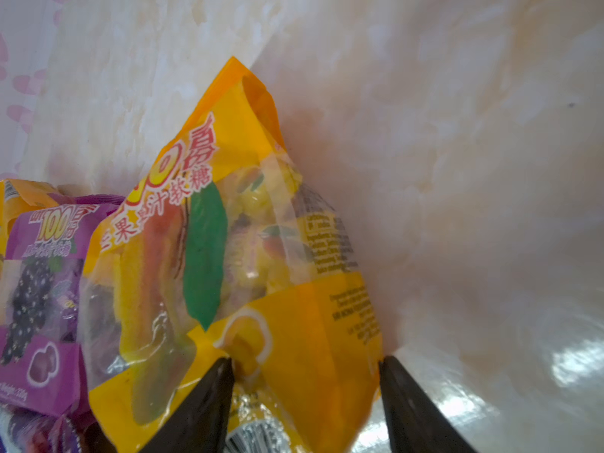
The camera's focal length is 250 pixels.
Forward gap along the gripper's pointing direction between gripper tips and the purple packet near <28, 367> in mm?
about 57 mm
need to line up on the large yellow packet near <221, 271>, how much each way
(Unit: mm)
29 mm to the left and 33 mm up
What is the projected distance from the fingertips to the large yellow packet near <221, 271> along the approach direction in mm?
about 14 mm
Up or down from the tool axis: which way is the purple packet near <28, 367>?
down
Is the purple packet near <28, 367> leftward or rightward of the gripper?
left
